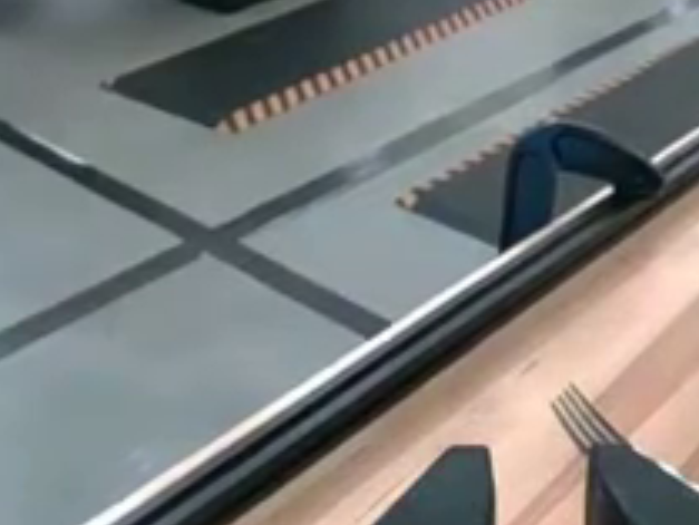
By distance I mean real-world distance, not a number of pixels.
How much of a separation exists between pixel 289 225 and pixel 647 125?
1.055 m

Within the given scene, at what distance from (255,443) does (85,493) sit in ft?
4.391

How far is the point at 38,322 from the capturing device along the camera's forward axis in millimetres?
2137

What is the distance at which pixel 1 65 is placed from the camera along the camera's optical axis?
3248 millimetres

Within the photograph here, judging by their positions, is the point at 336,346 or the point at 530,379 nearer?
the point at 530,379

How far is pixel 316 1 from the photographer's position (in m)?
3.708

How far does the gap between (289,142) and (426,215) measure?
0.509 meters

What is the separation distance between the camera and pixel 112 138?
2.832 metres

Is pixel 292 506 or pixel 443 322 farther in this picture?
pixel 443 322

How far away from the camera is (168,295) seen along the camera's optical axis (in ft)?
7.239

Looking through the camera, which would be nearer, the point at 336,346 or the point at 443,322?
the point at 443,322

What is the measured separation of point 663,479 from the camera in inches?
3.71

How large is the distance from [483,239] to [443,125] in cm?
58.9

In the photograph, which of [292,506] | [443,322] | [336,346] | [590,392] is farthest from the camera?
[336,346]

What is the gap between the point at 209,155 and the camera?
2.734 meters

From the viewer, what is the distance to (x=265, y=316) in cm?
213.9

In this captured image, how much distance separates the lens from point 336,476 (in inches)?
18.80

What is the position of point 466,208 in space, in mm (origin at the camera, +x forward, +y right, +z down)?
(2479, 272, -121)

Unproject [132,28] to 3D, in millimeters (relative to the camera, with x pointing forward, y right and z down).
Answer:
(3488, -667, -726)

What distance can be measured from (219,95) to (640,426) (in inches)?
104.55

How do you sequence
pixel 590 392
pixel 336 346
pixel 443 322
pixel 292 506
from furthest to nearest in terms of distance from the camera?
pixel 336 346
pixel 443 322
pixel 590 392
pixel 292 506

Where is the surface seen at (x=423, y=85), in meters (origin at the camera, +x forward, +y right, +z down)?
(3.093, 0.215, -0.500)

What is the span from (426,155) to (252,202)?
0.473 metres
